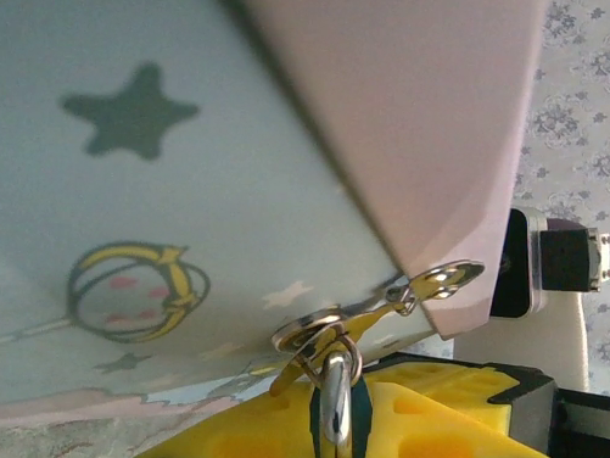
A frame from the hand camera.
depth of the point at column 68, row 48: 3.3 cm
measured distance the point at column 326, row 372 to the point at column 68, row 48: 5.2 cm
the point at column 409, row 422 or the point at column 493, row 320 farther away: the point at column 493, row 320
